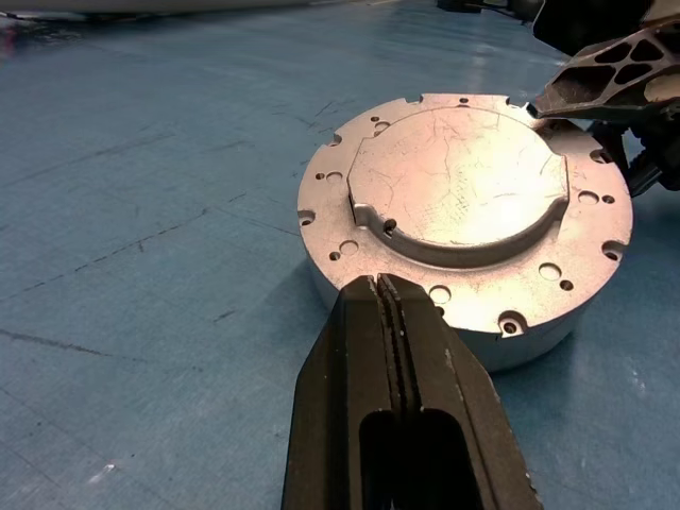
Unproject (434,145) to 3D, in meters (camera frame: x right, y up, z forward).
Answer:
(0.030, 0.036, 0.133)

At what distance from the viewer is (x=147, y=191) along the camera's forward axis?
0.646 feet

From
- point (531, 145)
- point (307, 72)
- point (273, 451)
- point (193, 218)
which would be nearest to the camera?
point (273, 451)

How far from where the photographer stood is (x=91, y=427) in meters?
0.103

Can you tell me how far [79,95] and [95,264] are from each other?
0.750 feet

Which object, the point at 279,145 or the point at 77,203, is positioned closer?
the point at 77,203

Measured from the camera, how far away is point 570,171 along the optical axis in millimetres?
128

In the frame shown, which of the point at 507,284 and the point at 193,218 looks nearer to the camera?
the point at 507,284

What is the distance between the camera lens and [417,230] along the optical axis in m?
0.114

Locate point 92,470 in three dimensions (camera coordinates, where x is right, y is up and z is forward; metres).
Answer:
(-0.057, -0.049, 0.095)

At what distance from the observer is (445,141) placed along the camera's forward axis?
0.134m

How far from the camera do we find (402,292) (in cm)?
9.2

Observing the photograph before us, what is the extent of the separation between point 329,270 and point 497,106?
8.8cm

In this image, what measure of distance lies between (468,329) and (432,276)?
0.018 m

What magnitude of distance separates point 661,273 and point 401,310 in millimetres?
151

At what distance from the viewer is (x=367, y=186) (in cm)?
12.6

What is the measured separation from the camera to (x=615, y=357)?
0.432 feet
